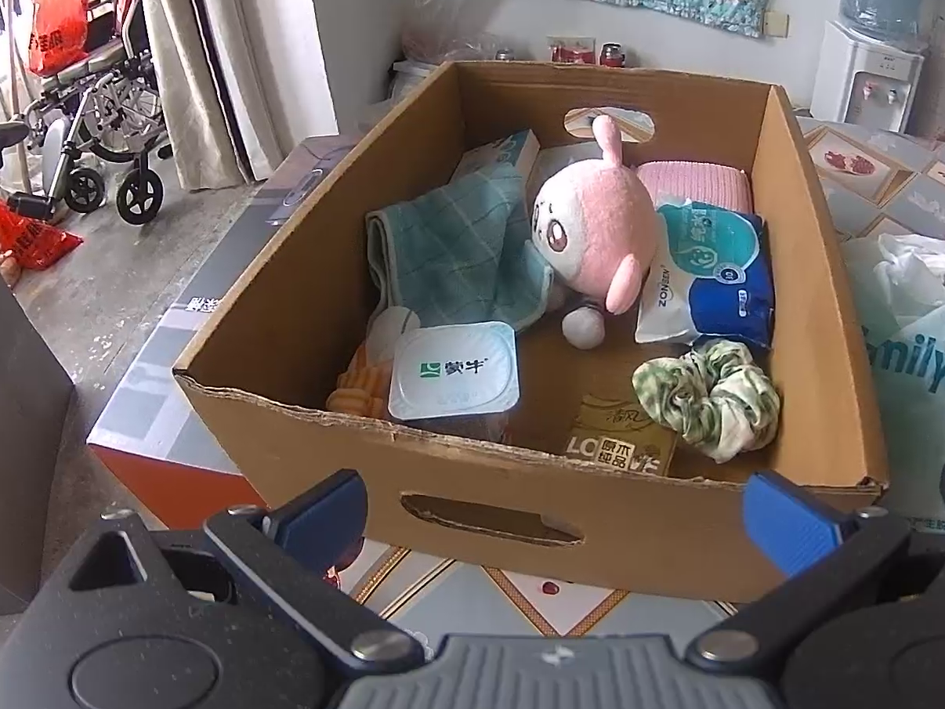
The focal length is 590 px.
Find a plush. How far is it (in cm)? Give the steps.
Pixel: (595, 229)
Edge pixels: (538, 251), (655, 212)
Apparent size = √((655 - 538)² + (251 - 212)²) = 123 px
Actual size ≈ 7.6 cm
Depth = focal length · actual size / apparent size = 590 · 7.6 / 123 = 36.5 cm
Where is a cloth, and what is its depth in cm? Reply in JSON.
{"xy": [713, 396], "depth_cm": 30.2}
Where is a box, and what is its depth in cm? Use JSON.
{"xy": [260, 367], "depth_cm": 26.6}
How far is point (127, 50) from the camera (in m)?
1.176
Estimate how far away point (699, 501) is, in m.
0.197
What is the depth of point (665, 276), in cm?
35.4
